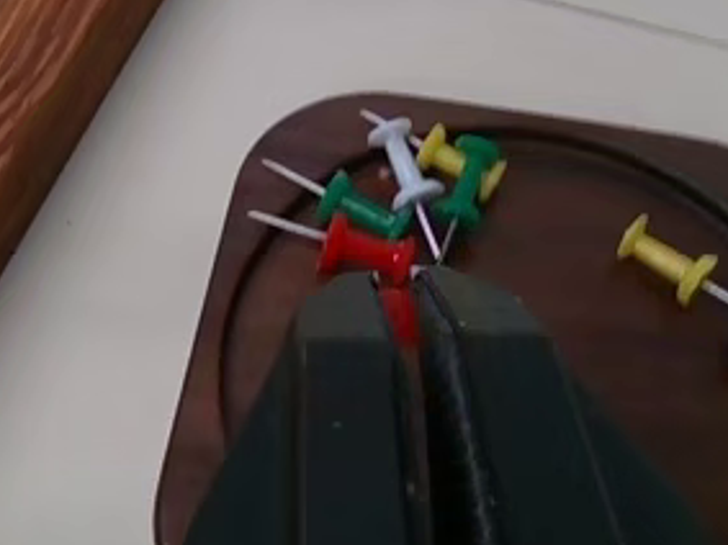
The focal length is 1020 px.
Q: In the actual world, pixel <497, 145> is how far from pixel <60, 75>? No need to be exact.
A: I'd say 72 mm.
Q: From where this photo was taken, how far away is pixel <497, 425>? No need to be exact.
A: 71 mm from the camera.
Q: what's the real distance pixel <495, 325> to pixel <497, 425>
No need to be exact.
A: Roughly 12 mm.
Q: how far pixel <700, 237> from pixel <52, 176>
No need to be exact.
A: That's roughly 104 mm.
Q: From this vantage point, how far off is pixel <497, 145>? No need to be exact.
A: About 170 mm.
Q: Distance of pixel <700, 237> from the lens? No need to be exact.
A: Maybe 164 mm.
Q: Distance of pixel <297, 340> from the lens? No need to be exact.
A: 79 mm.
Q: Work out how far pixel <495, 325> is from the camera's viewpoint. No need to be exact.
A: 80 mm or so.
